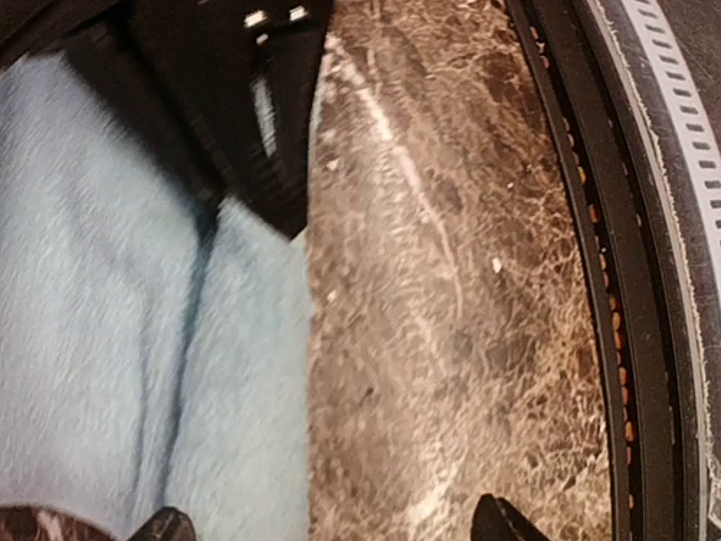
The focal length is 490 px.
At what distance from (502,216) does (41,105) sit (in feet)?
0.571

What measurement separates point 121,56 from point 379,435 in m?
0.136

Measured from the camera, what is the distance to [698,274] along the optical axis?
0.202 meters

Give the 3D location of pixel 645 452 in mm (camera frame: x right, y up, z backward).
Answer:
(126, -79, -182)

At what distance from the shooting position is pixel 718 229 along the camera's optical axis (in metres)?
0.214

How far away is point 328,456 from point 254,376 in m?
0.050

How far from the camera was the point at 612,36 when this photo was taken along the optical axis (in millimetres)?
221

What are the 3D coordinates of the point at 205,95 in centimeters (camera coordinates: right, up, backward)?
(-3.4, 3.9, -10.1)

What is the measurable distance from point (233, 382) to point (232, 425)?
0.011 m

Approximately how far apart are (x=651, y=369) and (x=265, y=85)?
0.629 ft

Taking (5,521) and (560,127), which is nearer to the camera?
(5,521)

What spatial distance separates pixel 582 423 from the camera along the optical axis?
177 mm

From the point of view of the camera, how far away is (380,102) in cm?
18.4

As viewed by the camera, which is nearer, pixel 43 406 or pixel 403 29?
pixel 43 406

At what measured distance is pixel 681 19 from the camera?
0.811 feet

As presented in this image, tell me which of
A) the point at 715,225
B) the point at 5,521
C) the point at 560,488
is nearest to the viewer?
the point at 5,521

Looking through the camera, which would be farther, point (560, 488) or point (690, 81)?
point (690, 81)

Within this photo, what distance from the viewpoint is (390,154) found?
180 mm

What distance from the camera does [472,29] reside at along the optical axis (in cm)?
20.3

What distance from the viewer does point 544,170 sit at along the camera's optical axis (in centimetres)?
19.6

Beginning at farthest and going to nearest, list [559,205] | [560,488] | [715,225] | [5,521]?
1. [715,225]
2. [559,205]
3. [560,488]
4. [5,521]

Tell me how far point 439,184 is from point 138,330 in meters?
0.117

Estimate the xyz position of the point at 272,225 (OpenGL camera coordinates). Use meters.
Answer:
(-0.023, 0.012, -0.130)
